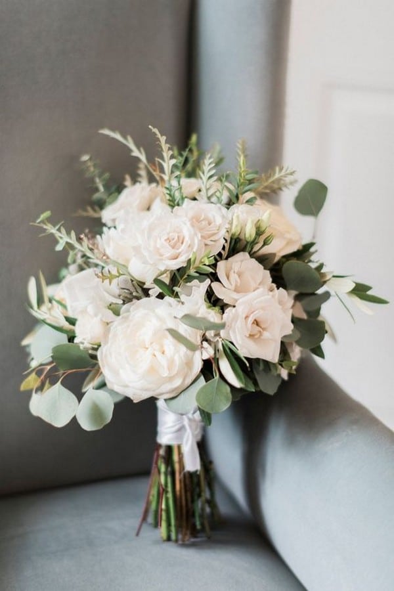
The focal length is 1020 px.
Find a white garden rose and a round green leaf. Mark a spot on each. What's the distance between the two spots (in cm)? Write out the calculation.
White garden rose: pixel (148, 352), depth: about 96.4 cm
Round green leaf: pixel (54, 405), depth: about 101.8 cm
Offset across the image: about 11.1 cm
Depth offset = 101.8 - 96.4 = 5.4 cm
Distance = sqrt(offset across the image^2 + depth offset^2) = sqrt(11.1^2 + 5.4^2) = 12.3 cm
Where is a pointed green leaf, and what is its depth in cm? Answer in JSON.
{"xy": [201, 323], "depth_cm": 93.1}
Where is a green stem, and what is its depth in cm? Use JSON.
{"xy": [171, 502], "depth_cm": 111.6}
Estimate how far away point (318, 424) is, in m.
1.05
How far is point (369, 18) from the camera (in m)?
1.29
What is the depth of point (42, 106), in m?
1.16
